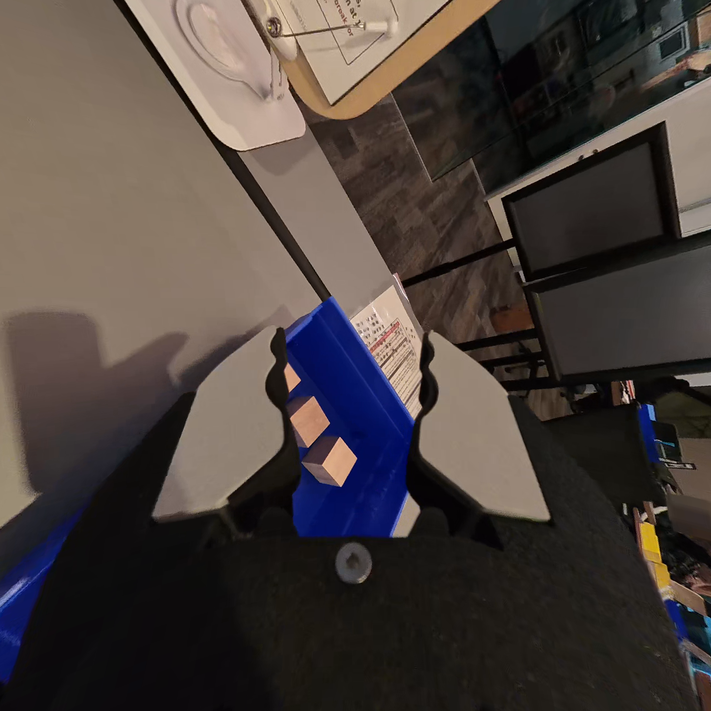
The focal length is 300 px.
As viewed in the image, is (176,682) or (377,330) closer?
(176,682)

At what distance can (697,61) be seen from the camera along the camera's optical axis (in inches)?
92.21

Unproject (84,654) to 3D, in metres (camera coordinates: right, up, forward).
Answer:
(-0.038, -0.042, 0.042)

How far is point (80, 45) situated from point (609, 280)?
0.796m

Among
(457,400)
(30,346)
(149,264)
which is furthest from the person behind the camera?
(149,264)

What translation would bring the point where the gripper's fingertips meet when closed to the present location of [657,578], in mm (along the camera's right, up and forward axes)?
(2983, -2213, 2803)

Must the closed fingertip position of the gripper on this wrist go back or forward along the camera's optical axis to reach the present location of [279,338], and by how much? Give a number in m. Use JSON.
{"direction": "back", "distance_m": 0.024}

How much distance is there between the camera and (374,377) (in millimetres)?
320

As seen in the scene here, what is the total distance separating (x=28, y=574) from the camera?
0.424 ft

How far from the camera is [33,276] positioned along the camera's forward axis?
215mm

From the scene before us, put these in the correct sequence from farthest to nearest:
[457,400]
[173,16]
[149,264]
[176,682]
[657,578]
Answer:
[657,578], [173,16], [149,264], [457,400], [176,682]

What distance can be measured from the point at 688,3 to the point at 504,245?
9.855 feet

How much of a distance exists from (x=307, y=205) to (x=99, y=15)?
0.242 meters

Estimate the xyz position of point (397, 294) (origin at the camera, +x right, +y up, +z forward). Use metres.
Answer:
(0.076, 0.111, 0.541)

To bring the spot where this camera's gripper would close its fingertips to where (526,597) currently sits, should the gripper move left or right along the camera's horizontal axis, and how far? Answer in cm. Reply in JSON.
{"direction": "right", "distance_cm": 2.6}

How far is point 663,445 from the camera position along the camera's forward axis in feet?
5.710

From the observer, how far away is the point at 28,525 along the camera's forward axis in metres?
0.196

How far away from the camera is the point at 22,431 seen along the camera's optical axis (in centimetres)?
20.0

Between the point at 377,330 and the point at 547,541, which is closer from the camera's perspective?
the point at 547,541

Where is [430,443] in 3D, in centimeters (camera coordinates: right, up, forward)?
(1.9, -2.2, 7.5)

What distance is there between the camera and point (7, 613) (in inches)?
6.43

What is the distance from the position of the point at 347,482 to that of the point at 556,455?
32.3cm

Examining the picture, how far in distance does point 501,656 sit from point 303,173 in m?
0.492

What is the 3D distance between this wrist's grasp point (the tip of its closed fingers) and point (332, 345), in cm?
17.7

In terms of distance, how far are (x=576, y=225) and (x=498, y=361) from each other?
117.2 cm

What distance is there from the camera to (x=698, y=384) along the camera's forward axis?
403.1 centimetres

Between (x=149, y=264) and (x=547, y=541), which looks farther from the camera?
(x=149, y=264)
